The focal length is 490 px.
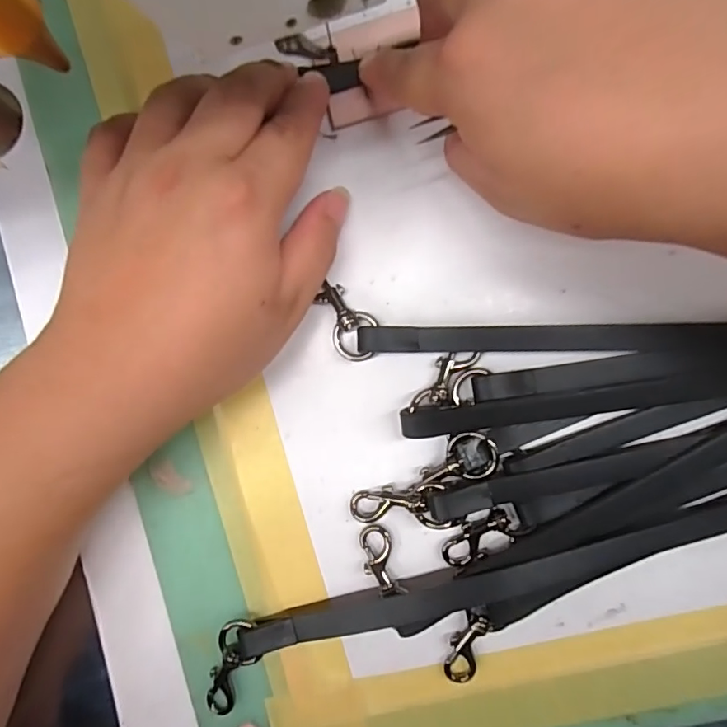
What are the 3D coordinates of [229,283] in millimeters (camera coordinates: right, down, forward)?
(-48, -29, 177)

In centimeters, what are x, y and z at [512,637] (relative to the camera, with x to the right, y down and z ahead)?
(7.1, 13.2, 23.6)

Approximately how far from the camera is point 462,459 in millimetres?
219

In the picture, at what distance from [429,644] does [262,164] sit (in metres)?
0.227

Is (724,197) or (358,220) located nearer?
(724,197)

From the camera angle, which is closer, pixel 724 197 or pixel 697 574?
pixel 724 197

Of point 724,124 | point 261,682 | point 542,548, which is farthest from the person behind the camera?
point 261,682

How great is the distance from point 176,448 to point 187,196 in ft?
0.421

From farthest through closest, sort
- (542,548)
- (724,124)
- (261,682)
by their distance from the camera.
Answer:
(261,682) > (542,548) > (724,124)

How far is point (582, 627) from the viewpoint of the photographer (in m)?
0.233

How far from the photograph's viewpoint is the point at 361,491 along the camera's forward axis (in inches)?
9.37

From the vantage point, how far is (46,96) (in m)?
0.249

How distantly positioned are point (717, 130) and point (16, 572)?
0.919ft

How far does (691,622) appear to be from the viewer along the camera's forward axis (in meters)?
0.228

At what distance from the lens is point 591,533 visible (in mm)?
217

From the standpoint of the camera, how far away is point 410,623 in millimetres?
227

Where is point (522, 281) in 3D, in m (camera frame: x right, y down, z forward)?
(0.075, -0.039, 0.231)

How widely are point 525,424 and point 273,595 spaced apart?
0.491 ft

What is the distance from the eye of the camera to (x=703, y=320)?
22.1 cm

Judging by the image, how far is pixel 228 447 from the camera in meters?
0.243

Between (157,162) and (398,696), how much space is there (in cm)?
26.1

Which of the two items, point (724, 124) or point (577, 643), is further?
point (577, 643)

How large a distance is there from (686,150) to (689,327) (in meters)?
0.118
